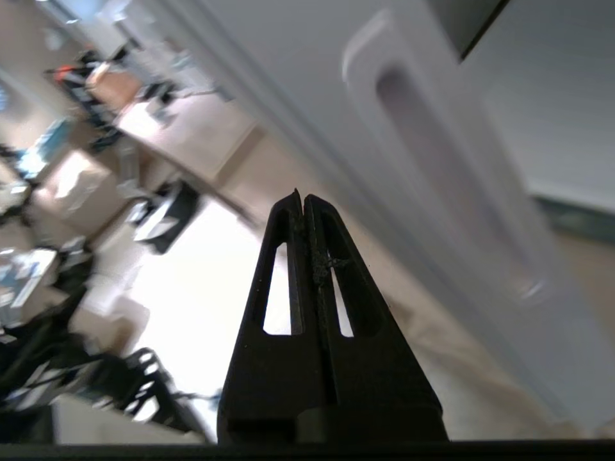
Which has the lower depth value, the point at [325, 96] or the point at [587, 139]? The point at [325, 96]
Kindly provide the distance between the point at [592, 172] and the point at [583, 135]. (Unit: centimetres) ~5.0 cm
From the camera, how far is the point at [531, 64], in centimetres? ~51.0 cm
